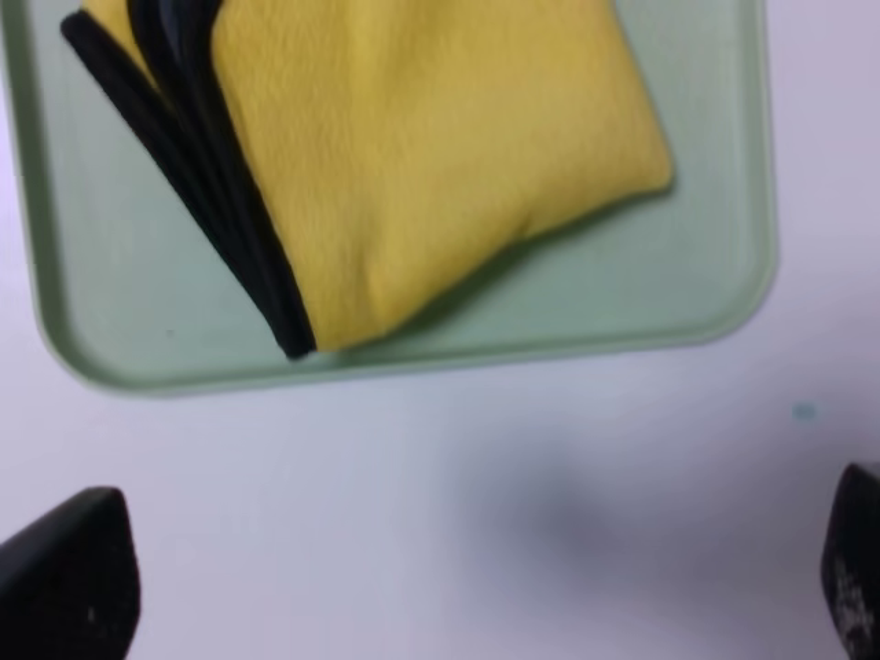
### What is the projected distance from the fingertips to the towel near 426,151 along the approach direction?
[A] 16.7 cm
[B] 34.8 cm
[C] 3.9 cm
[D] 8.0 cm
[A]

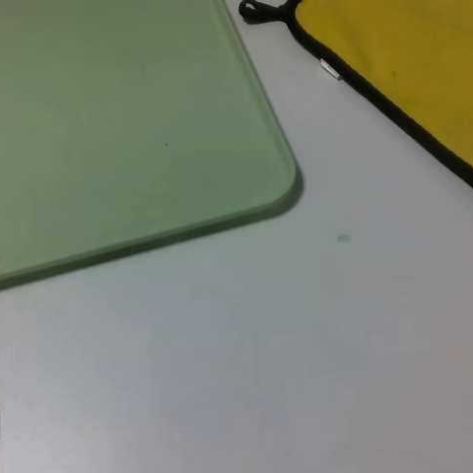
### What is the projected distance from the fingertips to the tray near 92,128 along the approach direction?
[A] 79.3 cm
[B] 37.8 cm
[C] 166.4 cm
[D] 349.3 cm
[B]

